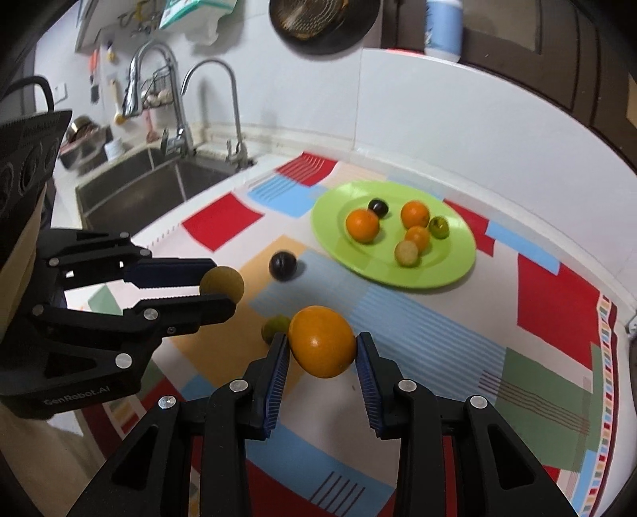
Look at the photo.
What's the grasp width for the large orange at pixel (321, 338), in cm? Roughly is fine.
About 3 centimeters.
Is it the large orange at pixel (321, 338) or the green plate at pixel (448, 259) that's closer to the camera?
Going with the large orange.
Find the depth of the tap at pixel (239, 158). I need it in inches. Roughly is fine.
It's about 18 inches away.
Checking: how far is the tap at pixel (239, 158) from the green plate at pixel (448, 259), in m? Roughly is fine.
Roughly 0.44 meters in a straight line.
